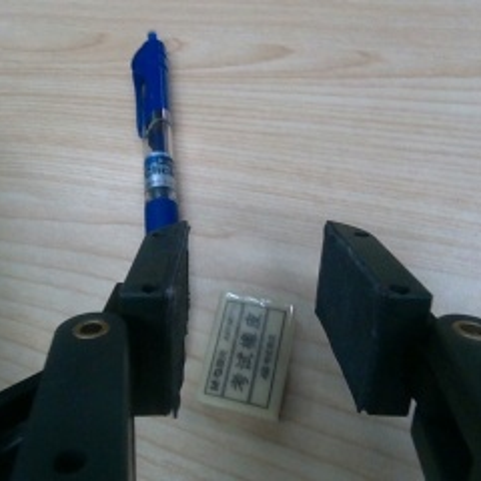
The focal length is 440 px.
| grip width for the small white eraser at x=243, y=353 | 23 millimeters |
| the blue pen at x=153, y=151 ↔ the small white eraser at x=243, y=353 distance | 83 millimeters |
